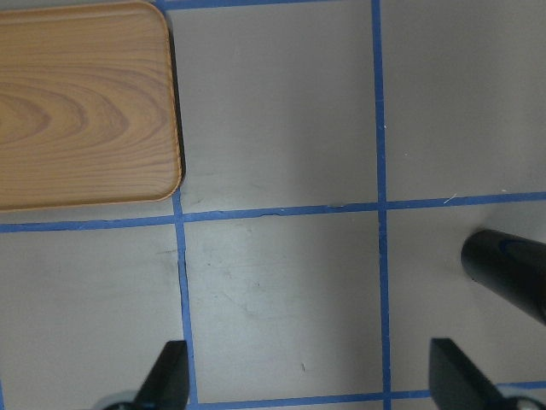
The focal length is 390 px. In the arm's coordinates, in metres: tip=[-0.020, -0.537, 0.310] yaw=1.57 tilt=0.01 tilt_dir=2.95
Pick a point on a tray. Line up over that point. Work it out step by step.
Tray: at (90, 131)
Spot straight below the gripper: (285, 229)
Error right in the image ≈ -0.224 m
Error up in the image ≈ 0.117 m
Image right, in the arm's axes = (cos(yaw), sin(yaw)) = (cos(1.57), sin(1.57)) = (0.001, 1.000)
Image up, in the arm's axes = (-sin(yaw), cos(yaw)) = (-1.000, 0.001)
Move = error right * image right + error up * image up = -0.224 * (0.001, 1.000) + 0.117 * (-1.000, 0.001) = (-0.117, -0.224) m
Goal = tip + move = (-0.020, -0.537) + (-0.117, -0.224) = (-0.137, -0.761) m
Length of the move = sqrt((-0.117)^2 + (-0.224)^2) = 0.253 m
Lined up before moving (within 0.02 m)? 0.253 >= 0.02, so no
